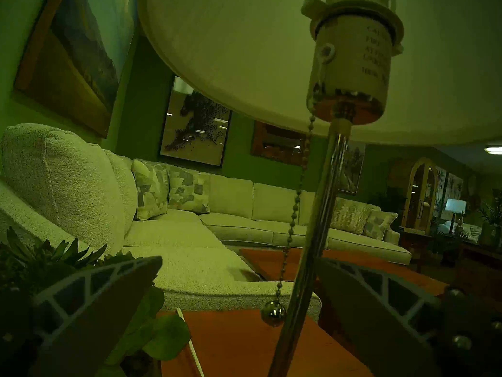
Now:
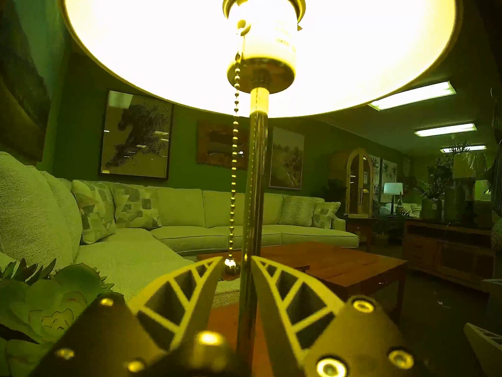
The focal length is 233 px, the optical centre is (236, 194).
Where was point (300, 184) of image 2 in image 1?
[356, 188]
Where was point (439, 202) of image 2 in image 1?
[499, 229]
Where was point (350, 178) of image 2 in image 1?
[411, 188]
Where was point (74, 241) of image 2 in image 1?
[128, 217]
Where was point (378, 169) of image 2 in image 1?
[443, 182]
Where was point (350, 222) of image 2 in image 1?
[405, 236]
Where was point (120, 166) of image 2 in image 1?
[179, 149]
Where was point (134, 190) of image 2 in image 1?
[189, 175]
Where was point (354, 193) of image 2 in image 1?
[413, 205]
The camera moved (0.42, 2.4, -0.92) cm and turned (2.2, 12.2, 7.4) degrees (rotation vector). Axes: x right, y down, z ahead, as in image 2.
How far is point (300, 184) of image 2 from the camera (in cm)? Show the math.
In image 1: (356, 188)
Lens distortion: small
Corrected for the turn = (356, 188) rotated by (-2.2, -12.2, -7.4) degrees = (298, 186)
Shift in x = 298 - 300 = -2 px, too small to triangulate
Depth: about 370.4 cm
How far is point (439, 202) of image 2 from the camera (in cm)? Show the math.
In image 1: (499, 229)
Lens distortion: too large to triangulate
Depth: about 250.7 cm
